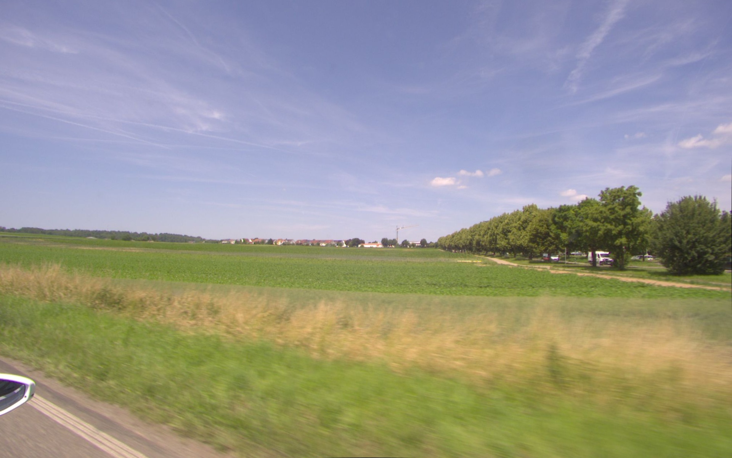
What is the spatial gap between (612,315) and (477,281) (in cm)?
1760

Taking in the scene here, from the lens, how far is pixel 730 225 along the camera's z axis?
31.7 m

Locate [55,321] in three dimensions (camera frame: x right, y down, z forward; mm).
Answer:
(-5364, 1415, 6444)

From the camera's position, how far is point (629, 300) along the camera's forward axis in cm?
1671

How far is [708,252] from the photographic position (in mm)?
31699

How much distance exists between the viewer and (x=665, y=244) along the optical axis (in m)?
34.3

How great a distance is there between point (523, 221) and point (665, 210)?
4295cm

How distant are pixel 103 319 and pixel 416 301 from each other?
36.9 ft

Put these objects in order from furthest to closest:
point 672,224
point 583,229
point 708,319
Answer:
point 583,229, point 672,224, point 708,319

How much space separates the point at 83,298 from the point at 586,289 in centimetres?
2365

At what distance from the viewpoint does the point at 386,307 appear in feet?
46.5

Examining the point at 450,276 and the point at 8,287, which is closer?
the point at 8,287

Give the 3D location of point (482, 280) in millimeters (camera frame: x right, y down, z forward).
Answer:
(9514, 3530, 30853)

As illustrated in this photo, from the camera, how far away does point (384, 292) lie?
21.1 m

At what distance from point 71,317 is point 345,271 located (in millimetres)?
35476

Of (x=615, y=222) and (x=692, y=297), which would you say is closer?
(x=692, y=297)

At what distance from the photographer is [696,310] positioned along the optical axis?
1277 centimetres

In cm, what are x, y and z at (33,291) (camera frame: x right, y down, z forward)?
(-818, 130, 920)

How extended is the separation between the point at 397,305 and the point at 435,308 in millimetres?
1531

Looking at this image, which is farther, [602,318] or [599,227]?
[599,227]

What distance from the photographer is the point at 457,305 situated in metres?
14.5

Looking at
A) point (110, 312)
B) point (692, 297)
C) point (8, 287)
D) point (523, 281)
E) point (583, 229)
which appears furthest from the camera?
point (583, 229)

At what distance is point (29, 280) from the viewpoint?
991 cm
